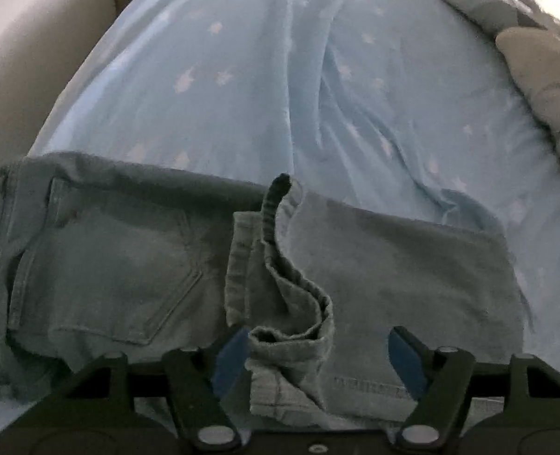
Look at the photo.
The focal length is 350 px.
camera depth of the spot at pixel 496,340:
12 inches
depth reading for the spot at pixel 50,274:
9 inches
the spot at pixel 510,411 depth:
2 inches
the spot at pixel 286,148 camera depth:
15 inches
